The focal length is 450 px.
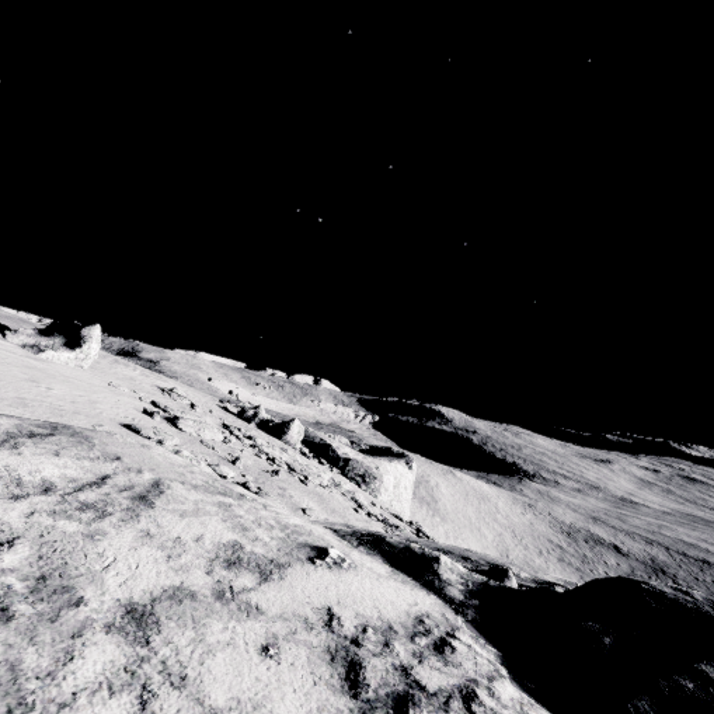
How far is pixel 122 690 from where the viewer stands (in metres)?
3.76

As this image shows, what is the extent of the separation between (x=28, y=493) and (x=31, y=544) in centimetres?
151

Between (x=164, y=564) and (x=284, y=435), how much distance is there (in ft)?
114

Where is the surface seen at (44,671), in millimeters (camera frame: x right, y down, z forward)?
(-2646, 2663, 3626)

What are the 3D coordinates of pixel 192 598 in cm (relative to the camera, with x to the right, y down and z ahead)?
(-199, 293, 528)

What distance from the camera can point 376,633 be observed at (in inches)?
231

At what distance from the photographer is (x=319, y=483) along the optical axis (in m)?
26.2

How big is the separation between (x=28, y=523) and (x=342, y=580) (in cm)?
447

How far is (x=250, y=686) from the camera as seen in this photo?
4310 mm

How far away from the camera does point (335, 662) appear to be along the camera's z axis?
5048 millimetres

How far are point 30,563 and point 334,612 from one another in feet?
12.2

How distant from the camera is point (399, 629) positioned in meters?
6.16

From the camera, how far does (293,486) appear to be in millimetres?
21564

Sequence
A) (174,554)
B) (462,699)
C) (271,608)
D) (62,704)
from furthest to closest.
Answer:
(174,554) → (271,608) → (462,699) → (62,704)

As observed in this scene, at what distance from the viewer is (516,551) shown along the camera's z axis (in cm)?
7527

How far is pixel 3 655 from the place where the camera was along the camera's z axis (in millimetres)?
3599

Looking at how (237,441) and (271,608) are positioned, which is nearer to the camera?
(271,608)

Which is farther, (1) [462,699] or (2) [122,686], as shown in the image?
(1) [462,699]

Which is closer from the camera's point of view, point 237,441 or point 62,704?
point 62,704

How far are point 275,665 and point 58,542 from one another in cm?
306

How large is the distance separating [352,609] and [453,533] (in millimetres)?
68193

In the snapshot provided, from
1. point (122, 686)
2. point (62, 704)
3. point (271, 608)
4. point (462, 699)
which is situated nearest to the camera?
point (62, 704)

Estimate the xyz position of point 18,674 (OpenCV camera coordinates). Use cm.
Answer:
(-278, 261, 351)
